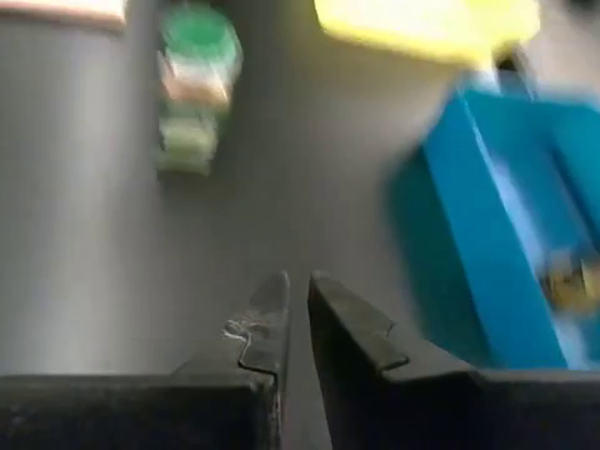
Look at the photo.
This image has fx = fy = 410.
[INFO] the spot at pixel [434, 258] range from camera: 36.0 centimeters
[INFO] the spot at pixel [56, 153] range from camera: 28.2 centimeters
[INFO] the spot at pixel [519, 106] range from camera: 40.7 centimeters
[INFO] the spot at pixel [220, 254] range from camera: 29.3 centimeters
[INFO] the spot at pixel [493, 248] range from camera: 32.9 centimeters
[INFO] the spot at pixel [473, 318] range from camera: 34.5 centimeters
